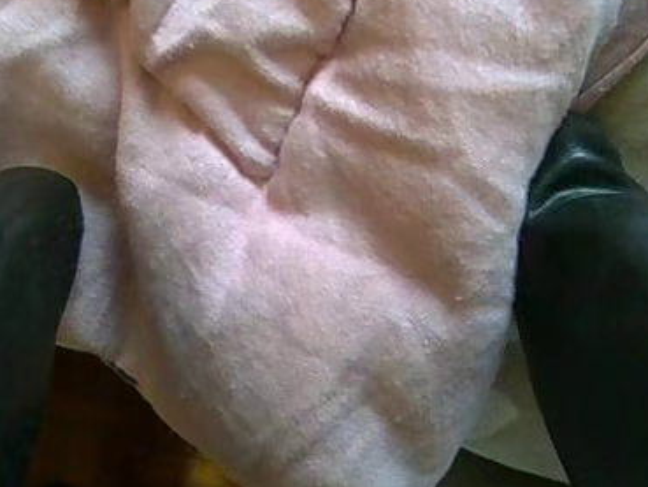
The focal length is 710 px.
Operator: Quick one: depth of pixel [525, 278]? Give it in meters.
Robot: 0.091 meters
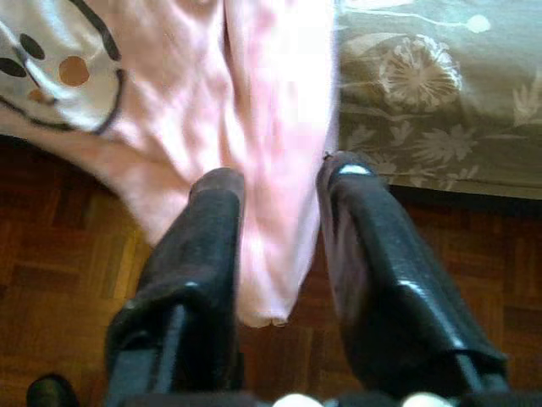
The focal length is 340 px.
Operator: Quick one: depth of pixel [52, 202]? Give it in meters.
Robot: 0.739 meters
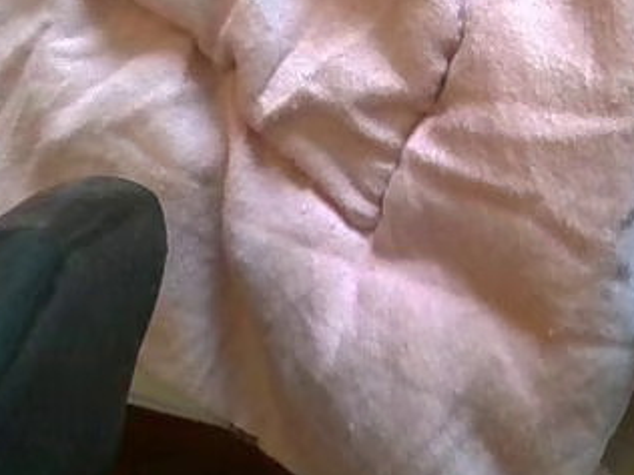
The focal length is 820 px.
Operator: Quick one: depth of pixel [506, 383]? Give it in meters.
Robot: 0.092 meters
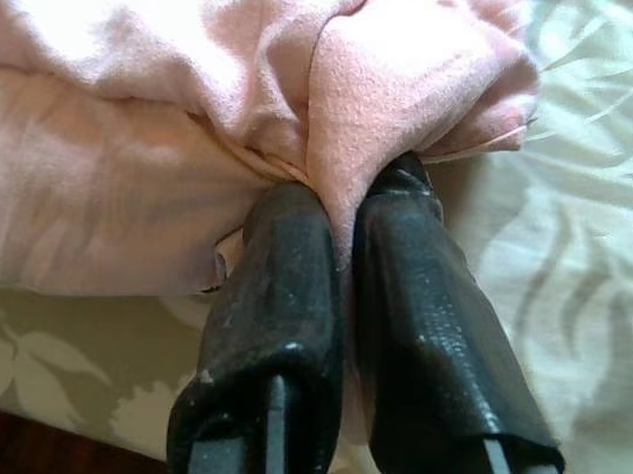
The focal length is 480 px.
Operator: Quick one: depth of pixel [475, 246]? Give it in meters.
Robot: 0.157 meters
